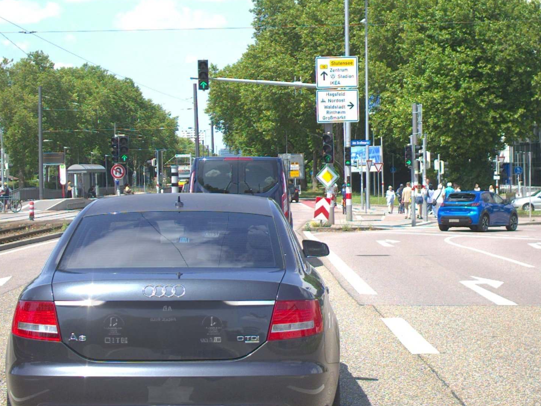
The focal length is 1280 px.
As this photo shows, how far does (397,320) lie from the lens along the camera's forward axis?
14.1 m

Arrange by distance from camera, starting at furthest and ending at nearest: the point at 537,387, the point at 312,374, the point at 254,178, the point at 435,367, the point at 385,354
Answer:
1. the point at 254,178
2. the point at 385,354
3. the point at 435,367
4. the point at 537,387
5. the point at 312,374

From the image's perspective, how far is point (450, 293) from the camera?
17.7 m

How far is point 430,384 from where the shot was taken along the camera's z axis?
9633 millimetres

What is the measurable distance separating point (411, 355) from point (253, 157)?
1131 centimetres

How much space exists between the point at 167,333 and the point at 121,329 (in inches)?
8.7

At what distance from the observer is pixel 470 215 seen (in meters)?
44.3

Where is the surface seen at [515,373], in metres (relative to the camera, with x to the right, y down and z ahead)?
(1.95, 1.35, 10.25)

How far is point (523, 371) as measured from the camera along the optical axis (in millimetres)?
10329

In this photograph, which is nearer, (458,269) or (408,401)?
(408,401)

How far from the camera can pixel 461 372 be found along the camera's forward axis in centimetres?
1029

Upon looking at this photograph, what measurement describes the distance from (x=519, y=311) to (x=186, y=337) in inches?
381

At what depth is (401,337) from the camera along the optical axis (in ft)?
41.0

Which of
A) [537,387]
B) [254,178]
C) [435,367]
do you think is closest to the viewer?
[537,387]

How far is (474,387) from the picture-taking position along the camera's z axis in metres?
9.50

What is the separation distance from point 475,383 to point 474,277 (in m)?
10.8

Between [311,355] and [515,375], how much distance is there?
14.2 ft

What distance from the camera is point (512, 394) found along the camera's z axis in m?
9.20

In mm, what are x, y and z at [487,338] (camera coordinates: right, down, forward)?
(2133, 1325, 12597)

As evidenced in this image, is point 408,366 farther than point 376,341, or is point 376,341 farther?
point 376,341

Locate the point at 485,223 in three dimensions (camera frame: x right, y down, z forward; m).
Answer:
(7.47, 0.72, 44.45)

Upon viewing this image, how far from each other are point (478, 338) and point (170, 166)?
65.0 m

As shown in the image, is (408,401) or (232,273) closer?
(232,273)
